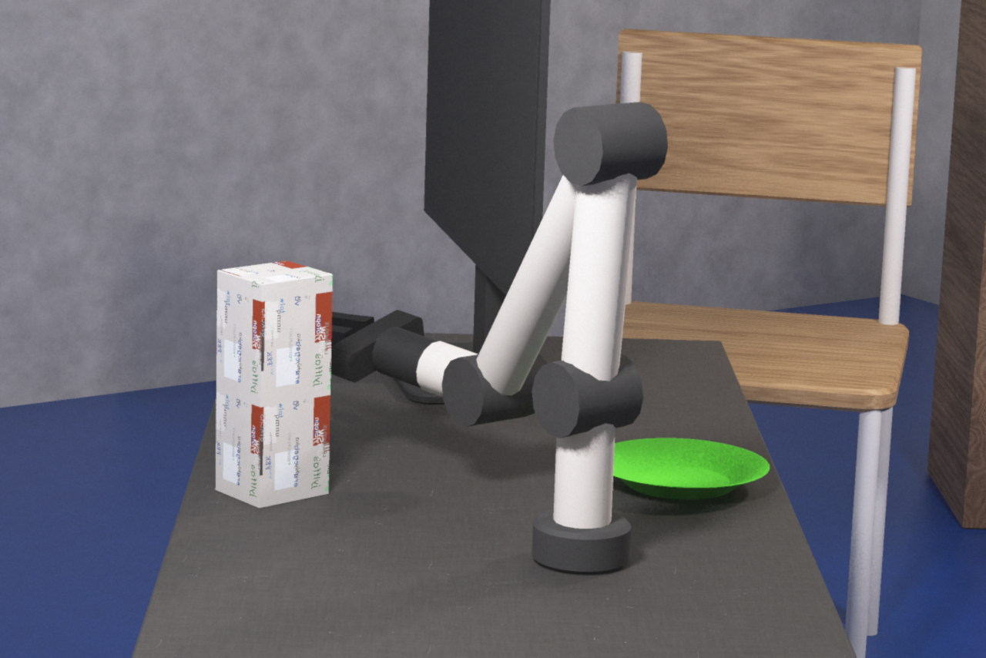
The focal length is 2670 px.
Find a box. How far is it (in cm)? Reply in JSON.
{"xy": [273, 383], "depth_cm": 229.4}
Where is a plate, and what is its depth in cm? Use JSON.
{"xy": [685, 467], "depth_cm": 246.5}
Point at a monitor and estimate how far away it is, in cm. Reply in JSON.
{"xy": [486, 142], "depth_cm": 267.5}
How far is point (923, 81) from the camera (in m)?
5.980
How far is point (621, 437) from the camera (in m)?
2.574
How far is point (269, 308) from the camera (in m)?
2.276
